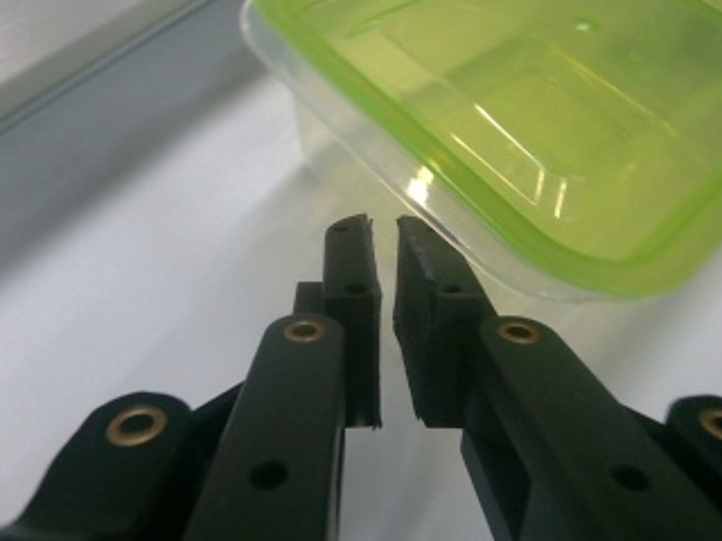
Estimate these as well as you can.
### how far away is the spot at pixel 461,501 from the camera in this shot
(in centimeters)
12 cm from the camera.

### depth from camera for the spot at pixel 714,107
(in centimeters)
Approximately 19 cm.

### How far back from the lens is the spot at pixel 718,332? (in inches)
Somewhere near 6 in.

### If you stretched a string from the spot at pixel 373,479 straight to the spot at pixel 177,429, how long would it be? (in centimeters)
That's roughly 7 cm.

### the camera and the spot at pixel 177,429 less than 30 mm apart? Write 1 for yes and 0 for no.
0

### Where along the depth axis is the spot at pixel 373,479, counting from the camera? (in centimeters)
Somewhere near 12 cm.

